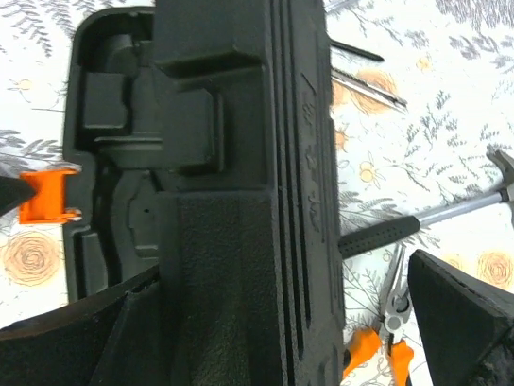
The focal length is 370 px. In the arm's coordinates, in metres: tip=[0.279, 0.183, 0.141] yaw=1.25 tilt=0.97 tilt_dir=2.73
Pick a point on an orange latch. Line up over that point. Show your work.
Orange latch: pixel (45, 208)
Going straight down, the gripper lands at: (280, 253)
Error right in the image ≈ -0.160 m
Error up in the image ≈ 0.030 m
Image right, in the arm's axes = (cos(yaw), sin(yaw)) = (cos(1.25), sin(1.25)) = (0.315, 0.949)
Image up, in the arm's axes = (-sin(yaw), cos(yaw)) = (-0.949, 0.315)
Move = error right · image right + error up · image up = -0.160 · (0.315, 0.949) + 0.030 · (-0.949, 0.315) = (-0.079, -0.142) m
Goal = tip + move = (0.279, 0.183) + (-0.079, -0.142) = (0.200, 0.041) m
Length of the move = √((-0.079)² + (-0.142)²) = 0.162 m
Lined up before the move (within 0.02 m)? 0.162 ≥ 0.02, so no
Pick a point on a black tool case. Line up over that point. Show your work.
Black tool case: pixel (198, 135)
Going straight down, the gripper lands at: (280, 253)
Error right in the image ≈ -0.033 m
Error up in the image ≈ 0.034 m
Image right, in the arm's axes = (cos(yaw), sin(yaw)) = (cos(1.25), sin(1.25)) = (0.315, 0.949)
Image up, in the arm's axes = (-sin(yaw), cos(yaw)) = (-0.949, 0.315)
Move = error right · image right + error up · image up = -0.033 · (0.315, 0.949) + 0.034 · (-0.949, 0.315) = (-0.043, -0.021) m
Goal = tip + move = (0.279, 0.183) + (-0.043, -0.021) = (0.236, 0.162) m
Length of the move = √((-0.043)² + (-0.021)²) = 0.048 m
Lined up before the move (within 0.02 m)? 0.048 ≥ 0.02, so no
